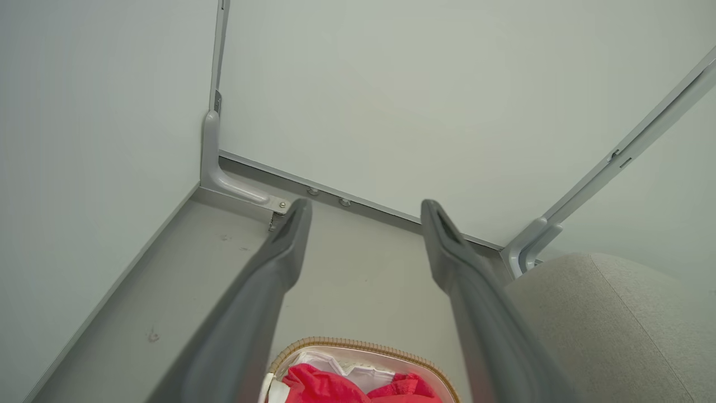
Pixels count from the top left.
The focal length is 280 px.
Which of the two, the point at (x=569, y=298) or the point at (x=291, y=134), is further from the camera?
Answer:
point at (x=291, y=134)
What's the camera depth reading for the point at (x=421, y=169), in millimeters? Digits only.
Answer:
722
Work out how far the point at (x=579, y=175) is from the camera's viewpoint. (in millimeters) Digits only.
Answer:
720
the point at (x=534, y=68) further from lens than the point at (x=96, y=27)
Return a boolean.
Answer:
true
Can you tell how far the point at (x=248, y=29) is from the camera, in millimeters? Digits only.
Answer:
528
